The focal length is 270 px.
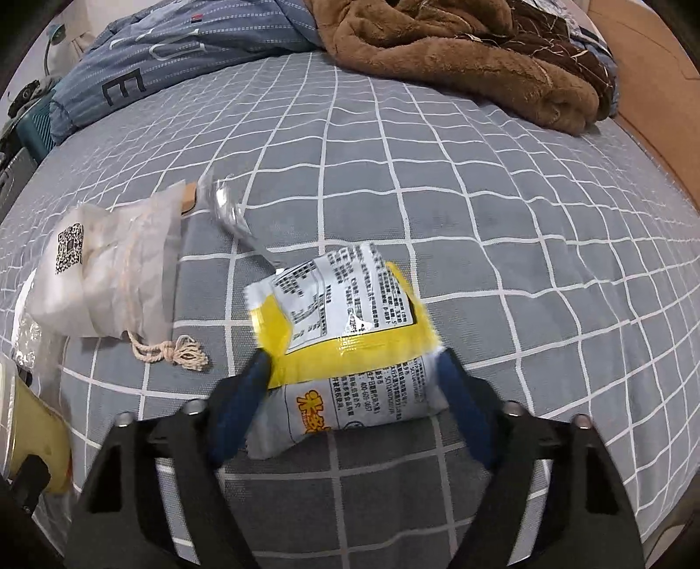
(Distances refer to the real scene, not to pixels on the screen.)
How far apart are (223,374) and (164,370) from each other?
0.115ft

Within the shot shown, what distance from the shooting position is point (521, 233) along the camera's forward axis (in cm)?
15.3

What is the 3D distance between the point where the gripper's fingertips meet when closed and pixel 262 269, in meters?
0.067

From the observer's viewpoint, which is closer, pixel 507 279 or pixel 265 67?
pixel 507 279

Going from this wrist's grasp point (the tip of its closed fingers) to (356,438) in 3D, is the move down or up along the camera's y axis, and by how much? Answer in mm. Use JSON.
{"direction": "down", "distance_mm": 25}

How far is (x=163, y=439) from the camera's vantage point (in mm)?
52

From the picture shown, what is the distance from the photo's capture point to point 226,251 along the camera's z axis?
5.42 inches

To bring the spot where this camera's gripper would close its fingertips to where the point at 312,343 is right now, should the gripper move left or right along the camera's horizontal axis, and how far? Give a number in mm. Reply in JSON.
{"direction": "left", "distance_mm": 18}

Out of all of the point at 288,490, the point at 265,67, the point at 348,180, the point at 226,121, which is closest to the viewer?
the point at 288,490

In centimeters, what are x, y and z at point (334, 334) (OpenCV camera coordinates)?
(-0.8, 1.8, 9.9)

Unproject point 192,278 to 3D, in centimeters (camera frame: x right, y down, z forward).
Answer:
(-9.1, -0.4, 12.8)

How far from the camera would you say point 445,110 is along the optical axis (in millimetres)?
253

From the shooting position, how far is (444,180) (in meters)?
0.174

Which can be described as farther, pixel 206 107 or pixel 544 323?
pixel 206 107

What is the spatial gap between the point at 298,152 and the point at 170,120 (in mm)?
288

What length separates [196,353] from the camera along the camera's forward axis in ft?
0.352

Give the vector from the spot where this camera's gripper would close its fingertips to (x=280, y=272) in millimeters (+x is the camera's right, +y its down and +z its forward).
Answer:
(-40, -43, 3)

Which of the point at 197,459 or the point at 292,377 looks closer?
the point at 197,459

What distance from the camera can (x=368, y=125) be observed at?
217 mm

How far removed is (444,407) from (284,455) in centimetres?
6.8

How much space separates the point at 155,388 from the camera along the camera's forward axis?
0.321 ft

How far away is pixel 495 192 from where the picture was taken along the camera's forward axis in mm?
170

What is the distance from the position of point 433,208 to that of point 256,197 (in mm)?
114

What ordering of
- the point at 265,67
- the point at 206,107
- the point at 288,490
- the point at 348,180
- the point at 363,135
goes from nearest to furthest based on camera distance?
the point at 288,490 → the point at 348,180 → the point at 363,135 → the point at 206,107 → the point at 265,67

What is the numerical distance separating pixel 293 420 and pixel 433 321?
76 mm

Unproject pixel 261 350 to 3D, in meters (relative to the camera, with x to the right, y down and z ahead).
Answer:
(-0.037, 0.026, 0.099)

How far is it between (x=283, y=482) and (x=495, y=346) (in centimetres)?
11.3
